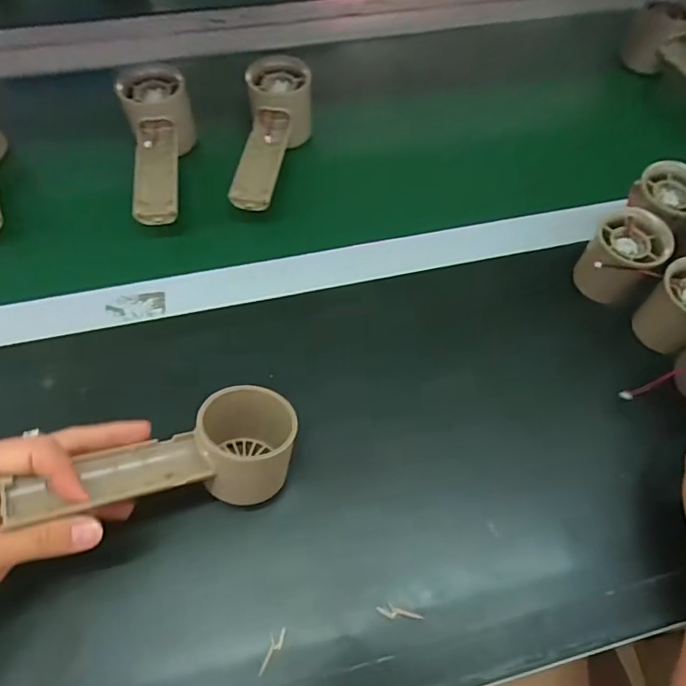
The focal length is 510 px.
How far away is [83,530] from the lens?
26.1 centimetres

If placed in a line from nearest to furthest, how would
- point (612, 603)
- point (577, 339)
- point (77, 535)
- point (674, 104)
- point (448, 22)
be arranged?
point (77, 535) → point (612, 603) → point (577, 339) → point (674, 104) → point (448, 22)

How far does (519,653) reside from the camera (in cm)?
28.2

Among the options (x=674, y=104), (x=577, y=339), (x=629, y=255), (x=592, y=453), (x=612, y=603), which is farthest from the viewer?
(x=674, y=104)

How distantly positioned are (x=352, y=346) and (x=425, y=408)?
0.274 feet

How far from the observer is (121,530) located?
321mm

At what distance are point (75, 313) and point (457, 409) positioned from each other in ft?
1.008

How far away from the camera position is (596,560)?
1.044 ft

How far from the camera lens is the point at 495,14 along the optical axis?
652mm

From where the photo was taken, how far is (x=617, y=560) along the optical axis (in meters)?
0.316

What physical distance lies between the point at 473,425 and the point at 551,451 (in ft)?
0.199

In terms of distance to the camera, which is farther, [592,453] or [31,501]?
[592,453]

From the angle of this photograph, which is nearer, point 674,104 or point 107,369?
point 107,369

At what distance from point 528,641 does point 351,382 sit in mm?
235

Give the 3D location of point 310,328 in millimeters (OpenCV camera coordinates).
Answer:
(-27, -9, 441)

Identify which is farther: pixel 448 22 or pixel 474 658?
pixel 448 22

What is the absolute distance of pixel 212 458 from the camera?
28.9 centimetres

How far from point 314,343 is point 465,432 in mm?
147

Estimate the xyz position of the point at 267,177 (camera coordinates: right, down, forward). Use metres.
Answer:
(-0.063, -0.135, 0.455)

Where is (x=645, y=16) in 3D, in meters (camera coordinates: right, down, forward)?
(0.336, -0.354, 0.607)

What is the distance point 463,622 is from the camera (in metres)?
0.291

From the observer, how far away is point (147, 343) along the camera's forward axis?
0.402 meters

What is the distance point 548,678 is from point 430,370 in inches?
12.42
